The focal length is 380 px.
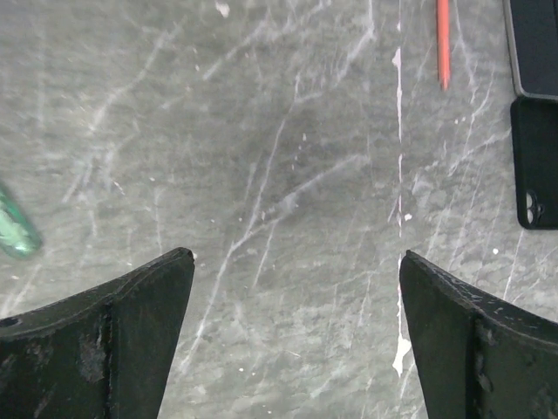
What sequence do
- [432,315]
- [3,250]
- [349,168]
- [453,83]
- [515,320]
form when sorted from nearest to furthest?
[515,320]
[432,315]
[3,250]
[349,168]
[453,83]

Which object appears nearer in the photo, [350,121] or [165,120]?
[165,120]

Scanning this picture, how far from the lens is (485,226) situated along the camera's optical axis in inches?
15.13

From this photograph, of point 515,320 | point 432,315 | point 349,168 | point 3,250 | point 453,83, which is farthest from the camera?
point 453,83

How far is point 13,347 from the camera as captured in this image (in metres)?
0.064

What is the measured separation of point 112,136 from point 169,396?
21.2cm

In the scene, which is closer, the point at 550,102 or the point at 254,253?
the point at 254,253

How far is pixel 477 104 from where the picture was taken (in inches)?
15.66

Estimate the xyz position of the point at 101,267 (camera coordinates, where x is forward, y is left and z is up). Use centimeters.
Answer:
(30.3, 13.7, -4.5)

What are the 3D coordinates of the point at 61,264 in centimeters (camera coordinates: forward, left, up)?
(29.7, 16.4, -4.2)

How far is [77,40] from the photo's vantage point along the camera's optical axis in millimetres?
316

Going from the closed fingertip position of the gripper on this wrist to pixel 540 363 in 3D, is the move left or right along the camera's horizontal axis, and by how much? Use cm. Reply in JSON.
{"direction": "right", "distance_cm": 3.3}

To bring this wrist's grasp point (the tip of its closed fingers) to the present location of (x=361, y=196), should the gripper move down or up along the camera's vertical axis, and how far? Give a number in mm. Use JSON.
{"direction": "up", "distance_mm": 31}

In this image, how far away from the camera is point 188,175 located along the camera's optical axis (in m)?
0.324

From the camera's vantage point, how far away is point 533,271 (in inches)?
15.47

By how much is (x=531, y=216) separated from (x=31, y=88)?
493 millimetres

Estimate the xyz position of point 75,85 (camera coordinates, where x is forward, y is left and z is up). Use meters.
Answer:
(0.312, 0.161, 0.099)

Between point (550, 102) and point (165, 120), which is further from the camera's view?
point (550, 102)

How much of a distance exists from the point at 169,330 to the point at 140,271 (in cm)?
2.4

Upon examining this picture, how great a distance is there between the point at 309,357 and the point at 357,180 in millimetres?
168

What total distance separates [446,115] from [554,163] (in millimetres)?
152

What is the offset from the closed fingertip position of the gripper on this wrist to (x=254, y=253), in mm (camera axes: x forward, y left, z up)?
(180, 28, -20)

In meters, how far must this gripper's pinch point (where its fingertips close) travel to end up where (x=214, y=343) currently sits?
0.199

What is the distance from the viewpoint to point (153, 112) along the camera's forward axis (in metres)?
0.323

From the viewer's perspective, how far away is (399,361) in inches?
13.71

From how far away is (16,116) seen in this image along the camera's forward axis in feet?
0.988

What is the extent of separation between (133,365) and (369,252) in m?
0.278
